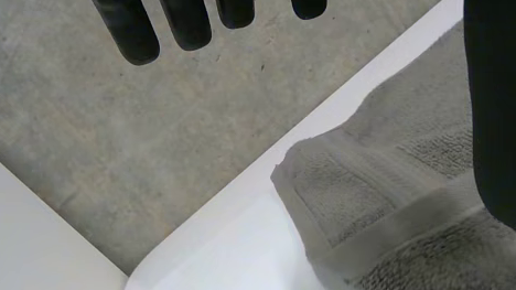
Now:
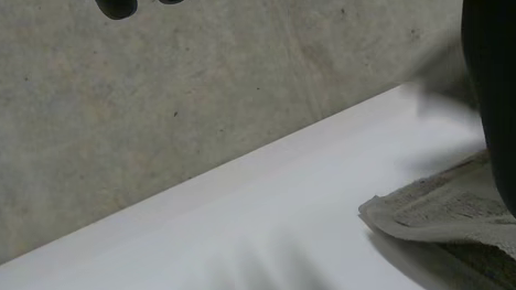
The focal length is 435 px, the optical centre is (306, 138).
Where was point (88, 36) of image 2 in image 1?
[161, 16]
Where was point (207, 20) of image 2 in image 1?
out of view
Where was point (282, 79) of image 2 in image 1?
[355, 1]
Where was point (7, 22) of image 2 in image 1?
[87, 26]
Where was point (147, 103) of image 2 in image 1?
[233, 64]
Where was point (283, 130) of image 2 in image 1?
[370, 52]
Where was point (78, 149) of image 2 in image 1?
[186, 126]
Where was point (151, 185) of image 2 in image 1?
[261, 142]
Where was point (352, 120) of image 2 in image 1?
[440, 19]
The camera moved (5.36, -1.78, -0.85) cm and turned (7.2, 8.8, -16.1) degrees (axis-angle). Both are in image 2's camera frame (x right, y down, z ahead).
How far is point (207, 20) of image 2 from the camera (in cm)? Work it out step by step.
Match in image 1: out of view, so can't triangulate
Depth ≈ 64.0 cm
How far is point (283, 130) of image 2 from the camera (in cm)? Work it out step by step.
Match in image 1: (370, 52)
Lens distortion: small
With the camera's turn undone = (370, 52) rotated by (-7.2, -8.8, 16.1) degrees = (316, 119)
Parallax in x = 316 - 283 = 33 px
Pixels from centre = 316 - 306 = 10 px
Depth = (focal length × move right - pixels from centre × move ahead) / parallax = (435 × 5.36 - 10 × (-0.85)) / 33 = (2331.6 - (-8.5)) / 33 = 2340.1 / 33 = 70.9 cm
